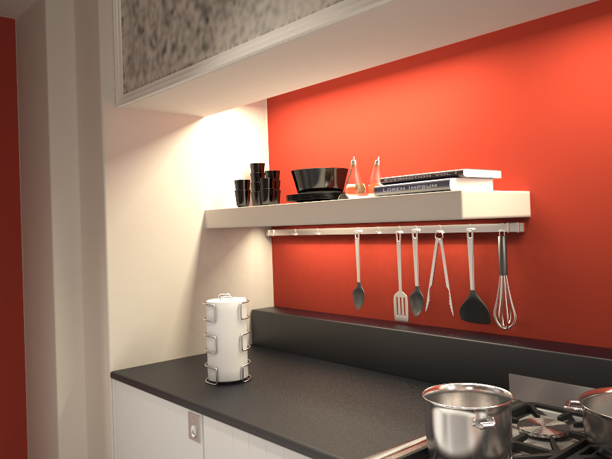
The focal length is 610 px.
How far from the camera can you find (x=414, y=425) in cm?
166

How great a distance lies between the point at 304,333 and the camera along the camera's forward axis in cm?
260

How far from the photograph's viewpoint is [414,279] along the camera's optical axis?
91.1 inches

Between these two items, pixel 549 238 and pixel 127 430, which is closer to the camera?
pixel 549 238

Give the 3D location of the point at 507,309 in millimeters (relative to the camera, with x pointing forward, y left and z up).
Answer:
(1944, -645, -255)

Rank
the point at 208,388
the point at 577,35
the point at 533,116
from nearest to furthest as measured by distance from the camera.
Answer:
the point at 577,35
the point at 533,116
the point at 208,388

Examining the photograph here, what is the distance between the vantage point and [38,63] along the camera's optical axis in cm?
265

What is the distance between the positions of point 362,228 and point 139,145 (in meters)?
0.99

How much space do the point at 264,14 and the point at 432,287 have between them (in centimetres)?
114

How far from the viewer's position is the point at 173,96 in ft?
7.54

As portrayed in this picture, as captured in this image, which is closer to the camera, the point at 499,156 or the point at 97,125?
the point at 499,156

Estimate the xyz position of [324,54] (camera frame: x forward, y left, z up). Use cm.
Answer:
(179, -6, 52)

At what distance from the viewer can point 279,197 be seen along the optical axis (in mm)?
2730

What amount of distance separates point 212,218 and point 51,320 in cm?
80

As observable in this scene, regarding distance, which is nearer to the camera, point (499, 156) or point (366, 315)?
point (499, 156)

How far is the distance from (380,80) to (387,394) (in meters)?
1.21

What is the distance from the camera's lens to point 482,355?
6.34ft

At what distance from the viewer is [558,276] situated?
1.88 m

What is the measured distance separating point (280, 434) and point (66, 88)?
5.88 ft

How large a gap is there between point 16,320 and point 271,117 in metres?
1.53

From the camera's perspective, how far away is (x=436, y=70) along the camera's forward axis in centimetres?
220

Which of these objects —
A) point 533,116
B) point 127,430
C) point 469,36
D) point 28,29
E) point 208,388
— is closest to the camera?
point 469,36

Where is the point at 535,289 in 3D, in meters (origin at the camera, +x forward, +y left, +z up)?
(1.94, -0.73, -0.19)
